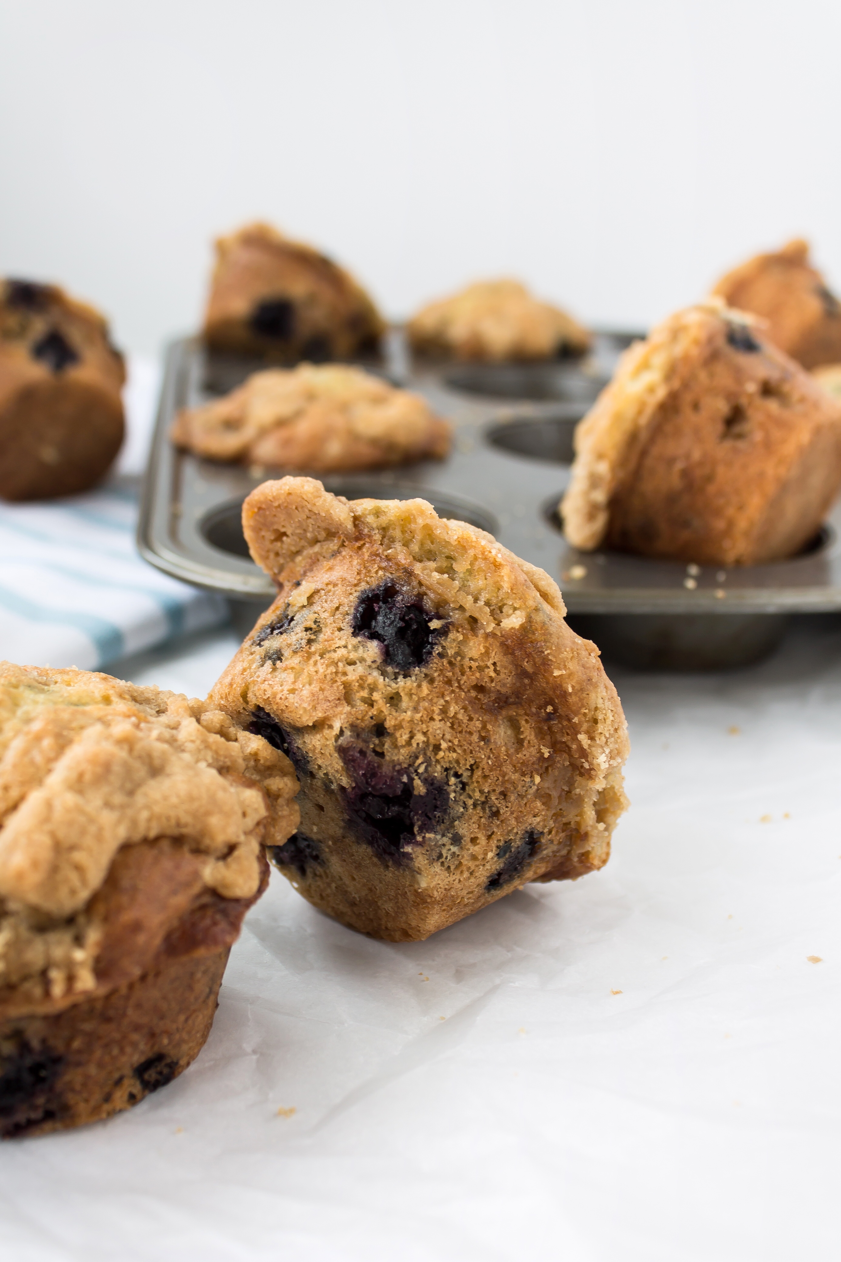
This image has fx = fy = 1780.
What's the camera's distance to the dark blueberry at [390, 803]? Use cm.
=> 30.8 centimetres
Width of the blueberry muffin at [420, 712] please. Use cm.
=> 8.1 centimetres
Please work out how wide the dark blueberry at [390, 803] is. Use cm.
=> 1.6 centimetres
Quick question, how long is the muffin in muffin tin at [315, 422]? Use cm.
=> 7.8 centimetres
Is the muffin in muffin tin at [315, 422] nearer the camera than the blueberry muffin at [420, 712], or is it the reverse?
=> the blueberry muffin
